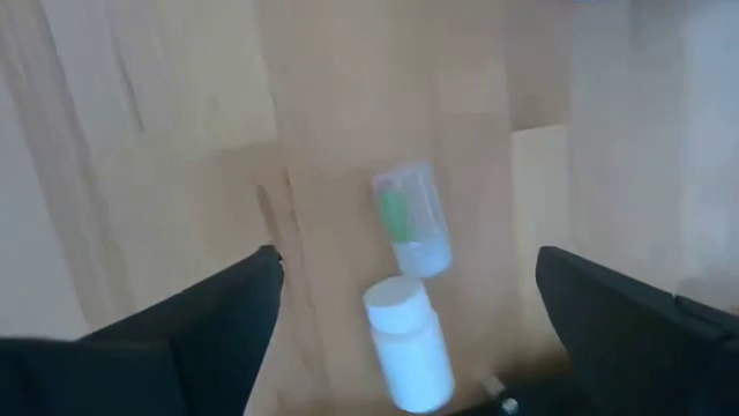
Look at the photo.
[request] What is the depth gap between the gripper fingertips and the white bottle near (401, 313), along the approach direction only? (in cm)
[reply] 7.1
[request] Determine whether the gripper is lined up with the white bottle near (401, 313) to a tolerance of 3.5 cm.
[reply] no
